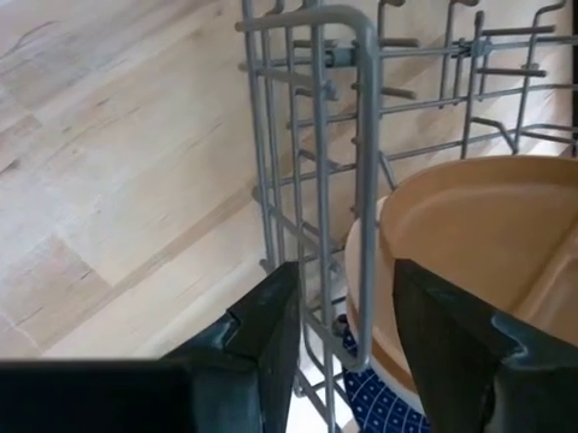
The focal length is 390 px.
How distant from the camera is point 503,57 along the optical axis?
1.105 ft

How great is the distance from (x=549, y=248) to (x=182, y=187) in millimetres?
201

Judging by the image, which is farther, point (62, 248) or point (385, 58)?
point (385, 58)

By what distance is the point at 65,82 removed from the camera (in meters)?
0.180

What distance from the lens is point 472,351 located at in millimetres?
61

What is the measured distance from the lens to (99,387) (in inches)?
1.37

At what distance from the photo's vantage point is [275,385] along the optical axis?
7.3cm

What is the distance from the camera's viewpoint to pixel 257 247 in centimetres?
26.6

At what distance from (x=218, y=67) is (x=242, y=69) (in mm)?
14

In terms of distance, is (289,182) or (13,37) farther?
(289,182)

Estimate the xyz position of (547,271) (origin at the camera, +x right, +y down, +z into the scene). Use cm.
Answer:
(12.5, 2.7, 18.3)

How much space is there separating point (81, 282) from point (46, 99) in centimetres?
9.5

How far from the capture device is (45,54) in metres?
0.173

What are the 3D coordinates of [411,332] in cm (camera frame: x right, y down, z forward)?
(2.8, 2.7, 8.8)

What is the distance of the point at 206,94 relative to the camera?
8.44 inches

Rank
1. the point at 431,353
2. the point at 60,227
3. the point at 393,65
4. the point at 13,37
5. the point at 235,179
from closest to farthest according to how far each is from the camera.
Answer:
the point at 431,353
the point at 13,37
the point at 60,227
the point at 235,179
the point at 393,65

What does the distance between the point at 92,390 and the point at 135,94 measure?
18.8cm

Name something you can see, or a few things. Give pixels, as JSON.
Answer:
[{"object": "rack wire", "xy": [365, 191]}]
